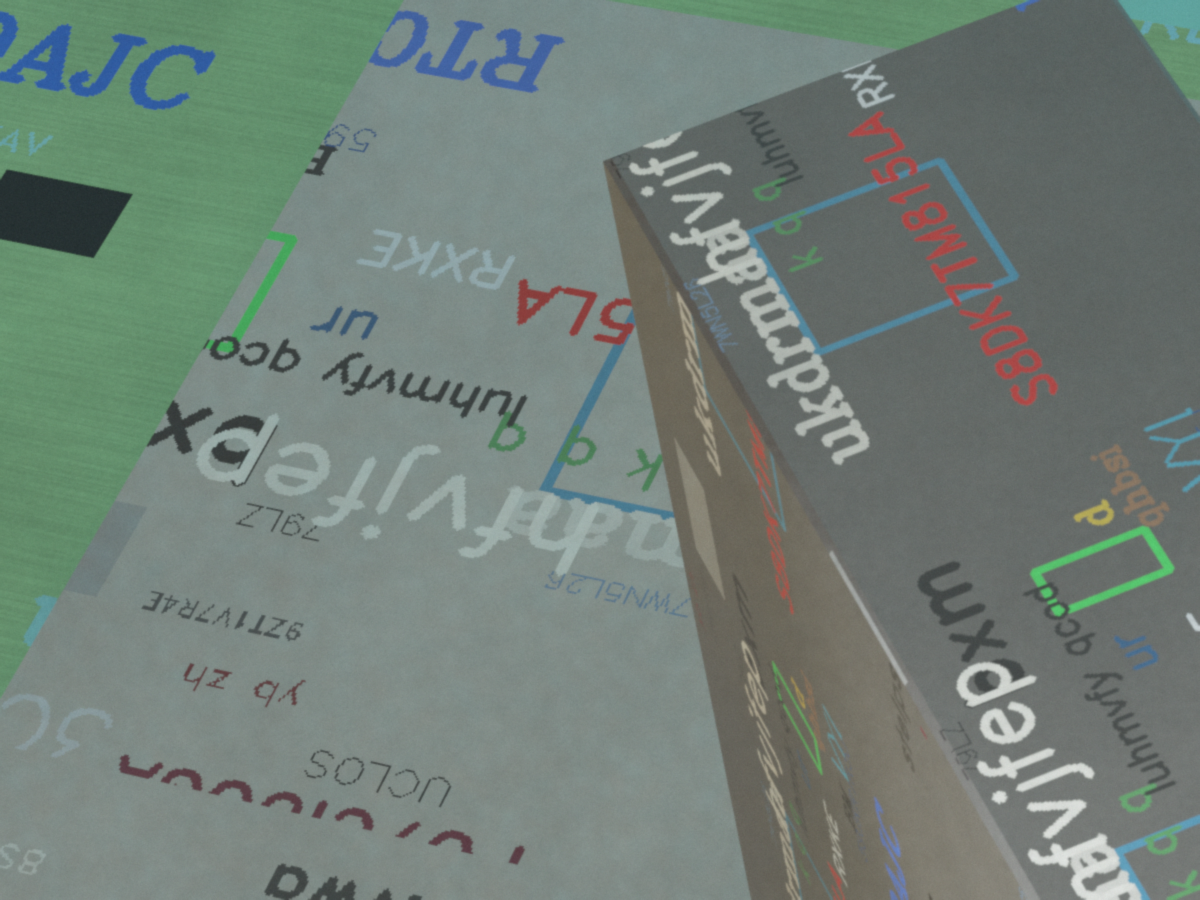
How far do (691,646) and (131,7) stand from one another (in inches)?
7.27

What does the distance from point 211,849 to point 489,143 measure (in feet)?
0.463

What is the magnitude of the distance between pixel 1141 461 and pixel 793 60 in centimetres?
32.6

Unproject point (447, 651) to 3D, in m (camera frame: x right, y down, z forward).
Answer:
(-0.022, 0.029, 0.759)

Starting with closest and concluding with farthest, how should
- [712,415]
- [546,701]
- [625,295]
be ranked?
[712,415]
[546,701]
[625,295]

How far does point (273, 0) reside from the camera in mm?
874

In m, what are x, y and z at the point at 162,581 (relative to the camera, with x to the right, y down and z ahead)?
(-0.064, 0.019, 0.776)

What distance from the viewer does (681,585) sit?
761 millimetres

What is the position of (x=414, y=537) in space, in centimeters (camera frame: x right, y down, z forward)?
(-2.7, 1.3, 77.5)

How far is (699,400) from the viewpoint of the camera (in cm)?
54.9

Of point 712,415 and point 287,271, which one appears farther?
point 287,271

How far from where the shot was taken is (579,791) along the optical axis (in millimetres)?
738

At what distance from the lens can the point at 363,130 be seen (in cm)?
83.5

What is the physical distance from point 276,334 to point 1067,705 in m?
0.330

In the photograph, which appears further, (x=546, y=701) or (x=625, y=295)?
(x=625, y=295)

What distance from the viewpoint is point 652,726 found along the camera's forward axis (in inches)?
29.30

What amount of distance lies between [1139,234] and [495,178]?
29.9 cm

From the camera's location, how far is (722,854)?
72.7 cm

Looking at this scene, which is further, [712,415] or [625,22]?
[625,22]

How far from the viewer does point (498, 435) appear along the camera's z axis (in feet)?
2.579

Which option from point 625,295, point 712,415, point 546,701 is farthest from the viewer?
point 625,295

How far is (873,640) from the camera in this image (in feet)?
1.658

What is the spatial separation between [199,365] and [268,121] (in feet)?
0.211
